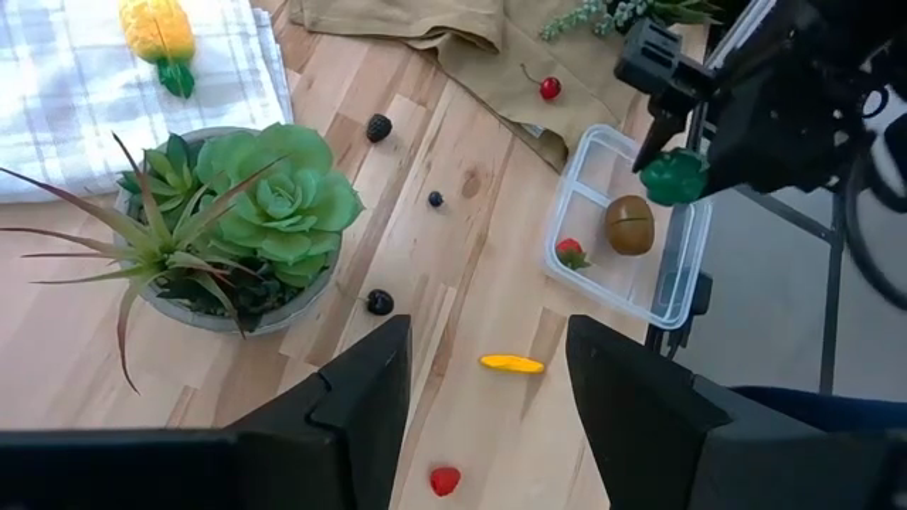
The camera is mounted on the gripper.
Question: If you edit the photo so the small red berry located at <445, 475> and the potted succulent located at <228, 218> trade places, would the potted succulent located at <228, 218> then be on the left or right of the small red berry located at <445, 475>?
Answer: Right.

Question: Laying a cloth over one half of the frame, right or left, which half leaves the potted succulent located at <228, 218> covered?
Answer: Left.

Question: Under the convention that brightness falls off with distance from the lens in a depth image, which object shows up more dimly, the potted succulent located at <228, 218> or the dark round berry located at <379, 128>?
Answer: The dark round berry.

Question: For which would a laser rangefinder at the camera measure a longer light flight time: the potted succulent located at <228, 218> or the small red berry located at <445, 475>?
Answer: The small red berry.

